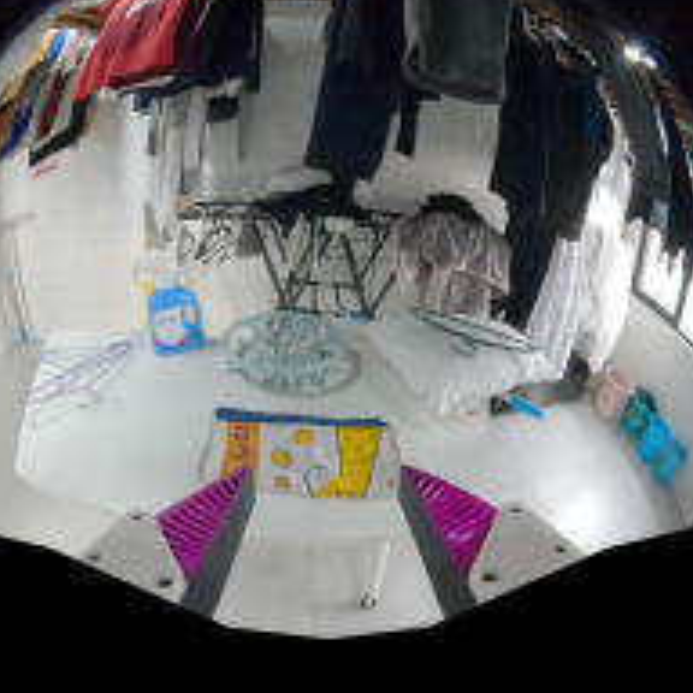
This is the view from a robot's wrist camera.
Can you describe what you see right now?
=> I see a white table with a patterned cloth item, a blue bottle, hangers and a round pale rack-like object on it, in a tiled room with many clothes hanging around.
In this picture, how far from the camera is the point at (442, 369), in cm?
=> 66.6 centimeters.
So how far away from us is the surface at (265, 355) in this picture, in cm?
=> 75.0 centimeters.
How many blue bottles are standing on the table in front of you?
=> Just one.
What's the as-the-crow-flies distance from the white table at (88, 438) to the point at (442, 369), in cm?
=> 77.0 centimeters.
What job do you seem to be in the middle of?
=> Probably handling or folding laundry.
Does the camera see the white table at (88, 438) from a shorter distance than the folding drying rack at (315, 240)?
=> Yep.
